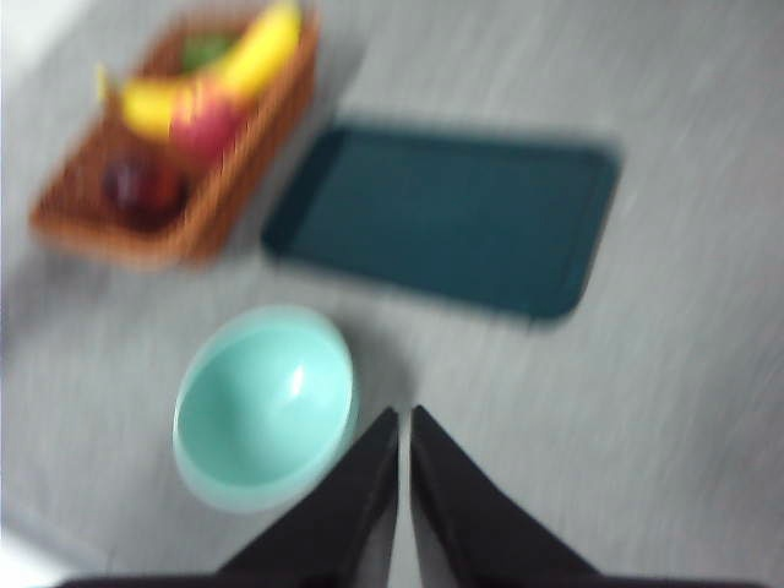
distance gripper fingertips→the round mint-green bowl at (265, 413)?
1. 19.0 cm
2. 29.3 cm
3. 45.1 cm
2
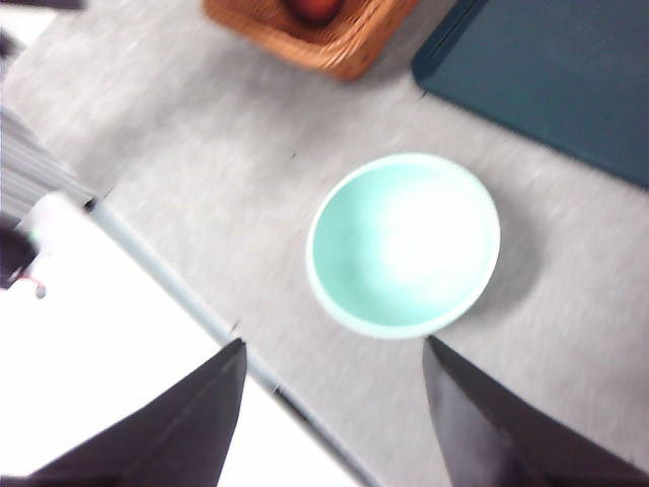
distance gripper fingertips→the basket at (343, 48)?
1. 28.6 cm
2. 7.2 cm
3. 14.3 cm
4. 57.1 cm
1
